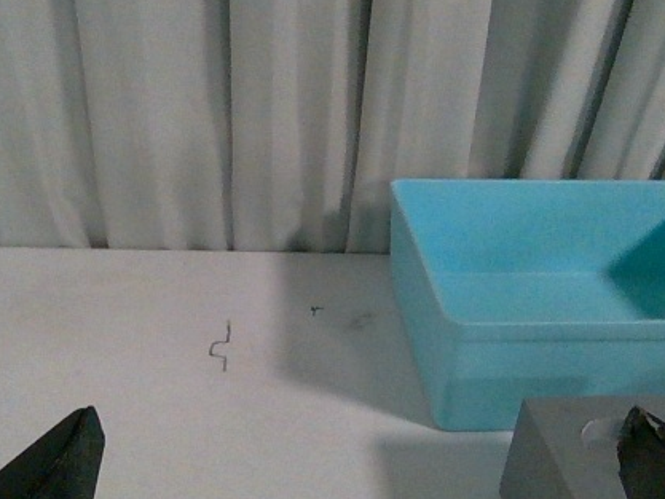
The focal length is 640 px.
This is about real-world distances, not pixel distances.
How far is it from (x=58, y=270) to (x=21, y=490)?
1.969 ft

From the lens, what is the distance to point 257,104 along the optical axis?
1.908 ft

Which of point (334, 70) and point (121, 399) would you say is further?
point (334, 70)

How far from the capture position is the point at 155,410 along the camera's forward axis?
463 millimetres

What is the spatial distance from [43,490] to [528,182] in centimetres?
59.5

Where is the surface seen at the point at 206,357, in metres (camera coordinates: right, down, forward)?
(-0.104, 0.090, 0.518)

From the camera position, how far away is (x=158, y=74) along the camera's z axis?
55.9cm

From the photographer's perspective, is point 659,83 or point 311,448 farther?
point 659,83

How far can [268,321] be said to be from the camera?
0.568 meters

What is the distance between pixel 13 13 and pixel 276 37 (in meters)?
0.220

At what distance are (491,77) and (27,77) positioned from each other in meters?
0.418

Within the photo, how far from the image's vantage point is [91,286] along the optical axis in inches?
23.69

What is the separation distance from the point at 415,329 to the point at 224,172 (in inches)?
9.95

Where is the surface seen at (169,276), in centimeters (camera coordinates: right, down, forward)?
(-16.2, 2.7, 62.5)

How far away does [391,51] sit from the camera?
56.0 cm

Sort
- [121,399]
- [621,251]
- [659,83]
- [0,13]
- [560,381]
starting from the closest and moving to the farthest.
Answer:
[560,381] < [121,399] < [0,13] < [659,83] < [621,251]

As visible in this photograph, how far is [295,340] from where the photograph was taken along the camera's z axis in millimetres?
546

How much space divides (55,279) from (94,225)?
0.074 metres

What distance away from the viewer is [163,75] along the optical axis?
56.1 cm

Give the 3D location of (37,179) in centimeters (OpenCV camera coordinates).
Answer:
(-28.8, -6.9, 60.6)

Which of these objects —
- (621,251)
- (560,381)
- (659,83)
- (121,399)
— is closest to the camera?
(560,381)

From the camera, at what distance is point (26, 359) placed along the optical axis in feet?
1.650

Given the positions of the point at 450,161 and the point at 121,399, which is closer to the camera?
the point at 121,399
